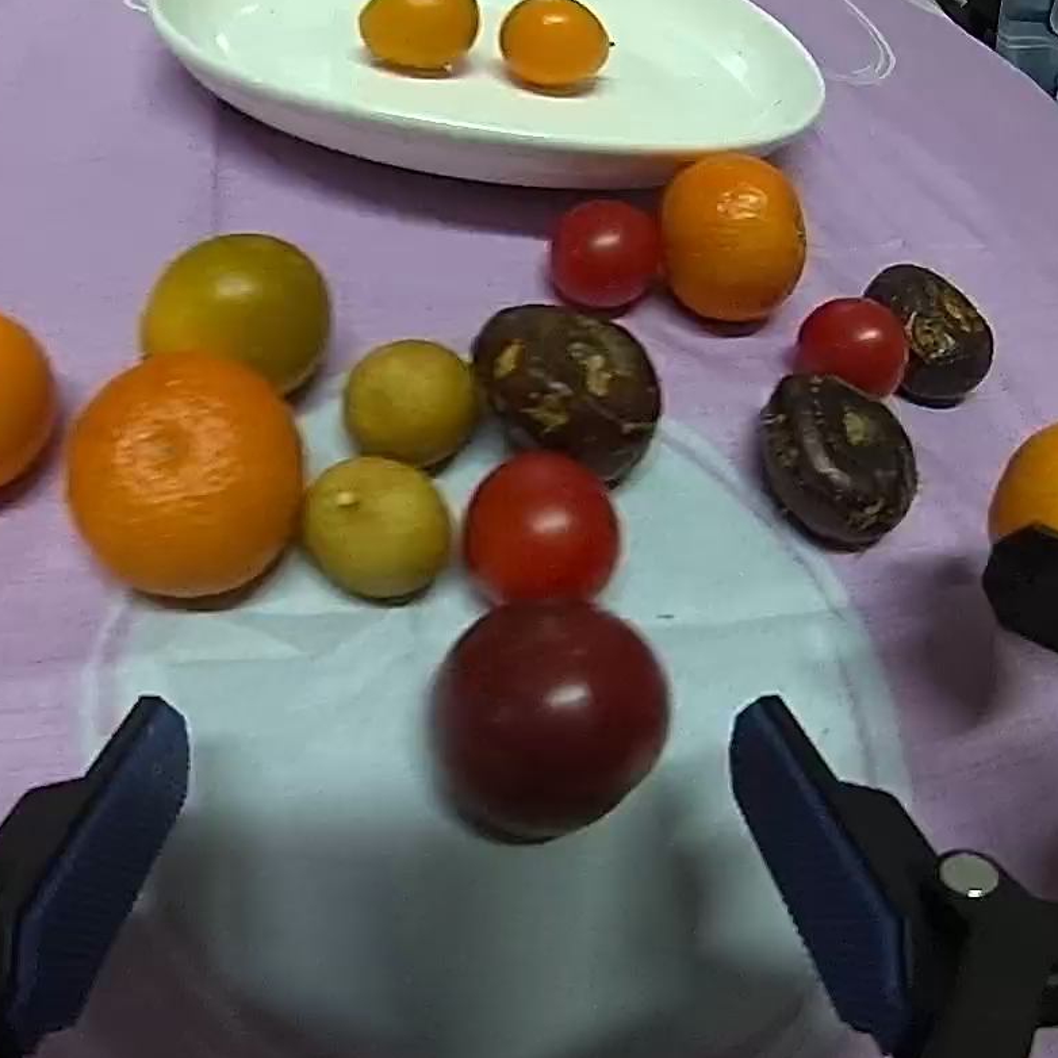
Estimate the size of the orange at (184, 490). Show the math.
True span ~ 4.3 cm
Opposite edges: (184, 352), (184, 597)
Apparent span = 597 - 352 = 245 px
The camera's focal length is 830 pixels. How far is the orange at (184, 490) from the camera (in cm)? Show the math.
Depth = focal length * true span / apparent span = 830 * 4.3 / 245 = 14.6 cm
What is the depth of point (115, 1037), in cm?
10.1
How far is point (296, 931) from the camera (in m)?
0.12
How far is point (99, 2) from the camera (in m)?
0.29
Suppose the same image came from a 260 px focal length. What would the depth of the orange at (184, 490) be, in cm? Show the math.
Depth = focal length * true span / apparent span = 260 * 4.3 / 245 = 4.6 cm
